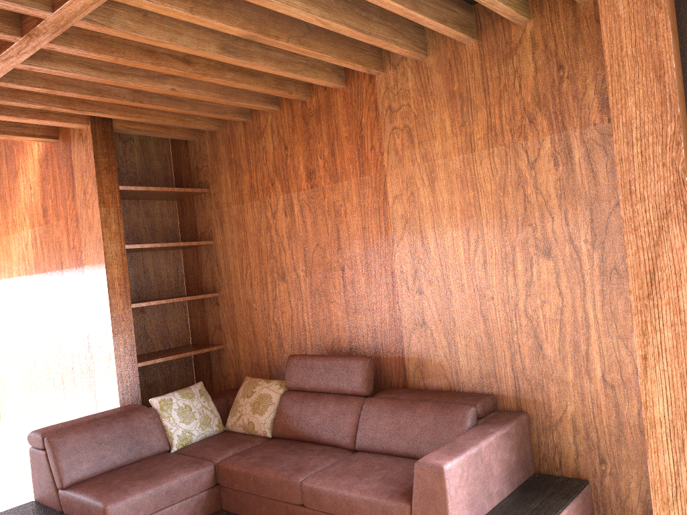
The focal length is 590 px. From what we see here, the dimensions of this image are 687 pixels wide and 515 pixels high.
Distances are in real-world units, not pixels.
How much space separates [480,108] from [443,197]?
0.48 m

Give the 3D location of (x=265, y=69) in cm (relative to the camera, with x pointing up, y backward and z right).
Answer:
(97, -301, -44)

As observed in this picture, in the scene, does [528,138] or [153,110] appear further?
[153,110]

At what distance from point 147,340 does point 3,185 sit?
1699 mm

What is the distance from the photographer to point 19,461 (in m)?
4.66

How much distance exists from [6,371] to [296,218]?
2869mm

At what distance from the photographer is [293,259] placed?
12.5 feet

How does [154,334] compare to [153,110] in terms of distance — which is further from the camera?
[154,334]

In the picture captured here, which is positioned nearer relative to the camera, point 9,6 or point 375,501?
point 9,6

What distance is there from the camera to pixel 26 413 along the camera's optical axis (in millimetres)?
4577

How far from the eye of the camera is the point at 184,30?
2.61 meters

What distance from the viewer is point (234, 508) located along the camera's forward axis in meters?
3.08

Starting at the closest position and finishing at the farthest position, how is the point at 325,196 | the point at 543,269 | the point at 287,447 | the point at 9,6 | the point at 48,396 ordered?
the point at 9,6 → the point at 543,269 → the point at 287,447 → the point at 325,196 → the point at 48,396

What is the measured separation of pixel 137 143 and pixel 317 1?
7.90 ft

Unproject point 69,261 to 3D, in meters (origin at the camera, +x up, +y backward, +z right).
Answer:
(-0.01, -3.97, -1.89)

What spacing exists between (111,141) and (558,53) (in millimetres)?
2690

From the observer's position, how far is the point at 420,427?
2.85 m

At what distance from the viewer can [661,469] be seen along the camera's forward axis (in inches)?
37.7

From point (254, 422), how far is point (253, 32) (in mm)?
2172

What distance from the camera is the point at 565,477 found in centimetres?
275

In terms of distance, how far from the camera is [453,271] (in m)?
3.07

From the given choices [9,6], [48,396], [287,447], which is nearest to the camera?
[9,6]

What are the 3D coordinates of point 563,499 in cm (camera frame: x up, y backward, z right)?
(-101, -252, 89)
